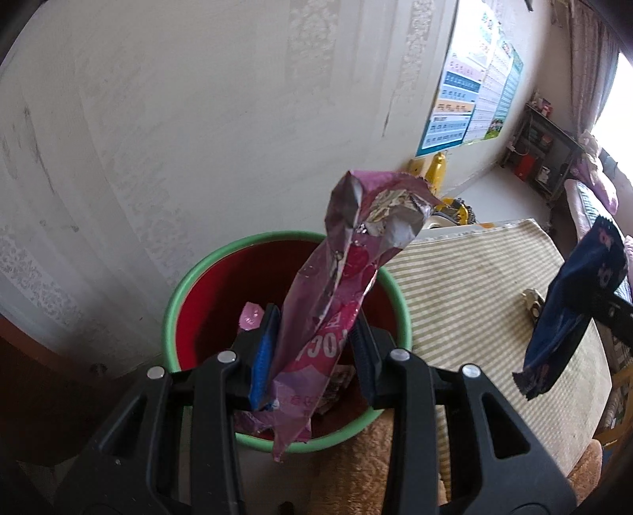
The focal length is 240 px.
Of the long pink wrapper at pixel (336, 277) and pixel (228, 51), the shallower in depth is the long pink wrapper at pixel (336, 277).
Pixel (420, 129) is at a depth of 0.566 m.
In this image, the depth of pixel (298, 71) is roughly 0.274 m.
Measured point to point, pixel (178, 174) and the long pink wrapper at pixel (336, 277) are 0.287 m apart.
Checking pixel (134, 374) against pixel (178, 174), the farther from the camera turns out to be pixel (134, 374).
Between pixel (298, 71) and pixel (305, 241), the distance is 0.240 m.
